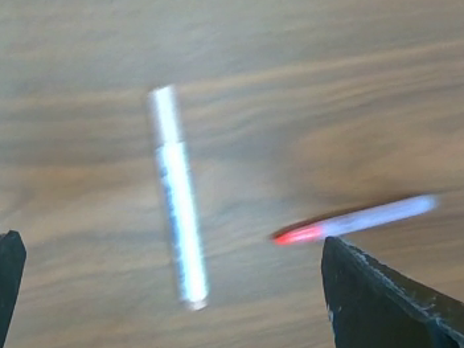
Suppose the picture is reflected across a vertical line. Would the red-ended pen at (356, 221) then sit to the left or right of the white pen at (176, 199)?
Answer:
left
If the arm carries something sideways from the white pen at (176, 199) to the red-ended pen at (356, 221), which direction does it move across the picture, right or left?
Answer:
right
